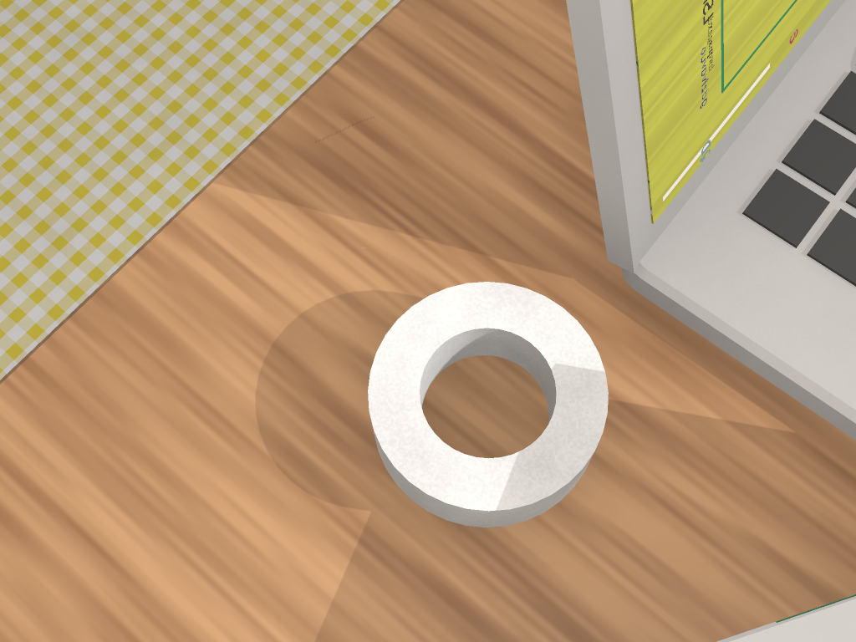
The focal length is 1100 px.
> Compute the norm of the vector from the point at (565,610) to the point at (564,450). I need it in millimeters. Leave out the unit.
39
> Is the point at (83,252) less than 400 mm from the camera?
nope
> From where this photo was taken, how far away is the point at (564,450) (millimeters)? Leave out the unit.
251
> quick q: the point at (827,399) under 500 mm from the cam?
yep
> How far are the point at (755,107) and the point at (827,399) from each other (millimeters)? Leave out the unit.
80
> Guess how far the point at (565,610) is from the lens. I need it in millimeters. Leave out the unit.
256
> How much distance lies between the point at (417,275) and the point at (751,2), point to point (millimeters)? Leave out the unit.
105
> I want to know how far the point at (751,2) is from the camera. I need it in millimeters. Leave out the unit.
254
